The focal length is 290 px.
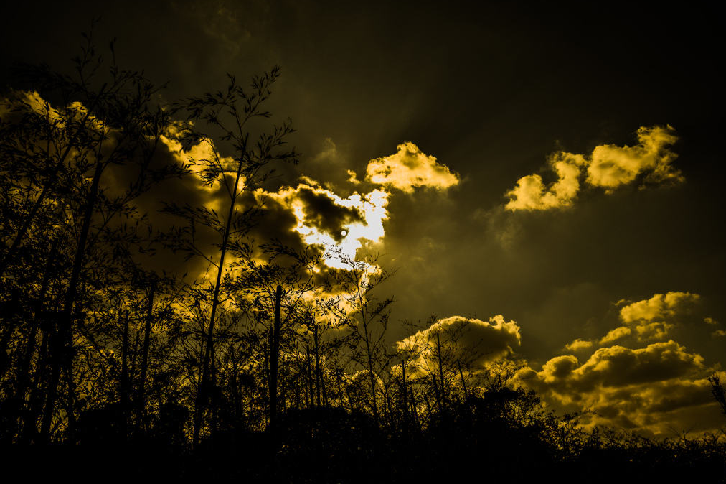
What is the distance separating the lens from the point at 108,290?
5.65 meters

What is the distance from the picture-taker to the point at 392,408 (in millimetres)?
8730

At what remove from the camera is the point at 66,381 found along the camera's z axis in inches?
164

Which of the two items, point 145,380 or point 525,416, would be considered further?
point 525,416

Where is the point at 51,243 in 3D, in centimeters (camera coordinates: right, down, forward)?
(-516, 3, 484)

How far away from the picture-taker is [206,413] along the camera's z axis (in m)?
9.36

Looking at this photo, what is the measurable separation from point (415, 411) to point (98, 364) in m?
7.80

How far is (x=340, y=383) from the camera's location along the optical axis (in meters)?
10.2

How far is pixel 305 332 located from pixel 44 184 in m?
6.64

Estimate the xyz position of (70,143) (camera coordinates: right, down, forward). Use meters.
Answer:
(-4.10, -1.37, 4.09)

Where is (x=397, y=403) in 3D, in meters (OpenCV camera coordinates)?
(1.06, 5.03, 9.14)

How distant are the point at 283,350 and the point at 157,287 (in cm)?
373

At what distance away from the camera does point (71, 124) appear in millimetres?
4315

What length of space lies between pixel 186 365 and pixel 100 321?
2310mm

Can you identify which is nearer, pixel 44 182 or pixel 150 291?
pixel 44 182

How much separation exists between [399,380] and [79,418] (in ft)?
25.9

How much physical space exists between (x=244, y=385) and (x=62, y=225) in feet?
22.9

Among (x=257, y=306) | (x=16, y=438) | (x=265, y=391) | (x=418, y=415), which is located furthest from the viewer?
(x=265, y=391)

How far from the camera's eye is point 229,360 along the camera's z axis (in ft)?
29.9

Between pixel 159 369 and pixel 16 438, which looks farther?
pixel 159 369

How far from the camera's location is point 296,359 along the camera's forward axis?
935cm

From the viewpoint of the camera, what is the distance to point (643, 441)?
362 inches

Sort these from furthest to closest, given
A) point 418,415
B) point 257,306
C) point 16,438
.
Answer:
1. point 418,415
2. point 257,306
3. point 16,438
